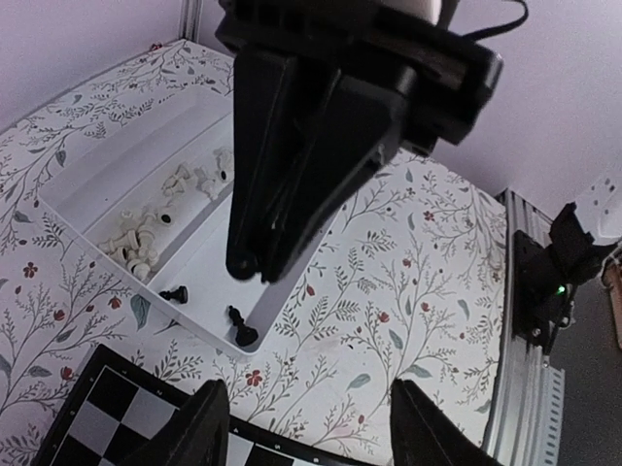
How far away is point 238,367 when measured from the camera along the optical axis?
0.254 metres

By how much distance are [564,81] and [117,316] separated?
2.249ft

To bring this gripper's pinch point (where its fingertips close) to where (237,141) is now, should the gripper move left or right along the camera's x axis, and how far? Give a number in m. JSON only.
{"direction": "left", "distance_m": 0.024}

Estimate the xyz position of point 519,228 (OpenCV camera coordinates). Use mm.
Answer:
(360, 0, 489)

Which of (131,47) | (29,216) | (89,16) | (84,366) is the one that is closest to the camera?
(84,366)

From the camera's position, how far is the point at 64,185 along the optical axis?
281 millimetres

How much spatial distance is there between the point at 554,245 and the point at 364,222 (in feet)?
0.842

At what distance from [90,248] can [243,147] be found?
0.226m

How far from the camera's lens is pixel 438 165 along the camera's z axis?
523mm

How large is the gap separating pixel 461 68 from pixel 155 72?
0.537m

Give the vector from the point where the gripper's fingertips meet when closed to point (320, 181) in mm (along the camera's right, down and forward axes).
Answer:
(3, -66, 6)

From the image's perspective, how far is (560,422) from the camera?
286 millimetres

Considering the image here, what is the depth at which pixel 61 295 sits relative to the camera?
23.7 centimetres

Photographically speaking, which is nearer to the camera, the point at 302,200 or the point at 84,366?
the point at 302,200

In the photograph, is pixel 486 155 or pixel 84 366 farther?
pixel 486 155

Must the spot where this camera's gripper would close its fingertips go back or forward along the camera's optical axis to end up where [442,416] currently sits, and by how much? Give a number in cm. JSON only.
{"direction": "back", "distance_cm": 2.5}

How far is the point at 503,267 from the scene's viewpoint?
421 mm

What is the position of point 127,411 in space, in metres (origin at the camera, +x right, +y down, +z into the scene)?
(-0.132, 0.133, 0.192)

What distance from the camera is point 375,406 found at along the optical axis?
0.863 ft

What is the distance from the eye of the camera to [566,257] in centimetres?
32.4

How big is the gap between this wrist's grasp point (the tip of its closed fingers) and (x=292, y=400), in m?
0.180

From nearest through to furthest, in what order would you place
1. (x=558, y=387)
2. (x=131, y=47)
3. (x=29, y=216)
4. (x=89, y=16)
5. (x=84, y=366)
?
1. (x=84, y=366)
2. (x=29, y=216)
3. (x=558, y=387)
4. (x=89, y=16)
5. (x=131, y=47)

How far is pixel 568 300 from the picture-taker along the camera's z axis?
35.5cm

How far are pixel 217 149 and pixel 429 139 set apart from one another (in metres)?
0.316

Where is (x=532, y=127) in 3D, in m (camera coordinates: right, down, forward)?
(0.390, -0.176, 0.471)

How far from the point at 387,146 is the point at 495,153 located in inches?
21.47

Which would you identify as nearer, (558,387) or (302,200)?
(302,200)
